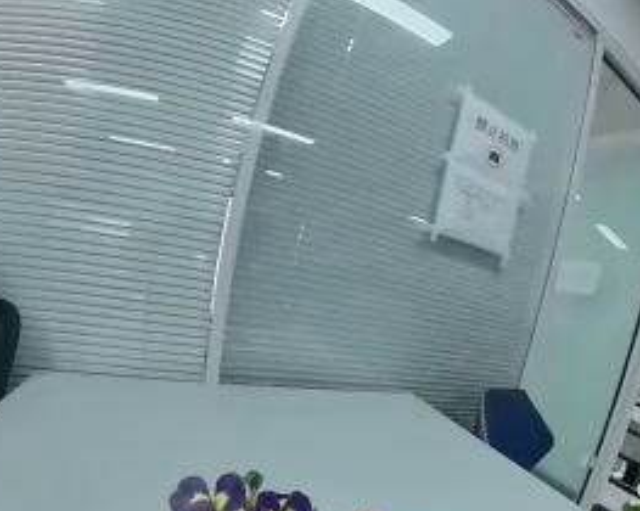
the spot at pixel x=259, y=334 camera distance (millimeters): 943
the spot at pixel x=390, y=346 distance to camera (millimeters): 1044
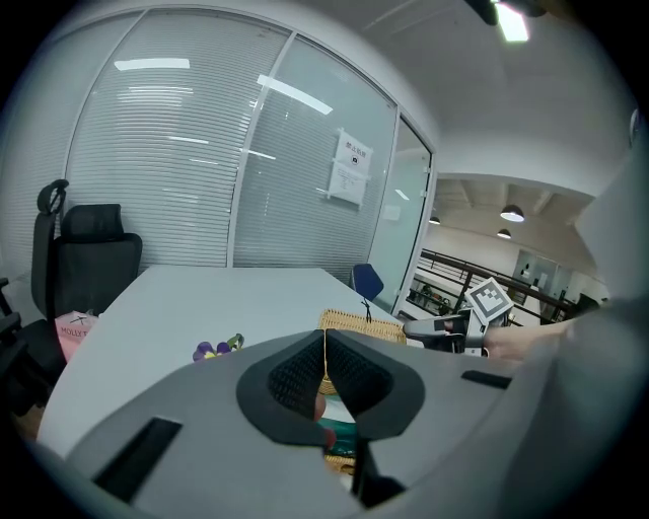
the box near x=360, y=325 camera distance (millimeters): 280
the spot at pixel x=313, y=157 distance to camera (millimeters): 836
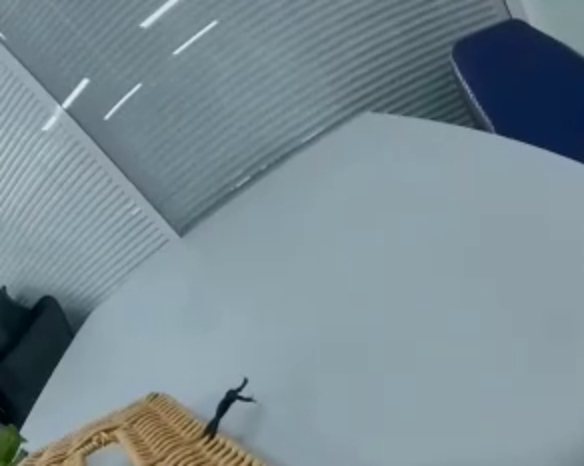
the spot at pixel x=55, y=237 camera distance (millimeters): 748
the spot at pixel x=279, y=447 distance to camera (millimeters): 146
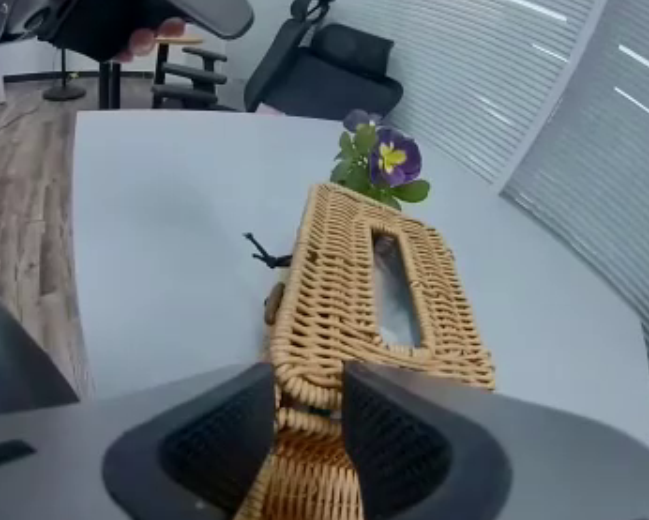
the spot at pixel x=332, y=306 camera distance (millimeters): 143
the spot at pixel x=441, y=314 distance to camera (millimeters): 176
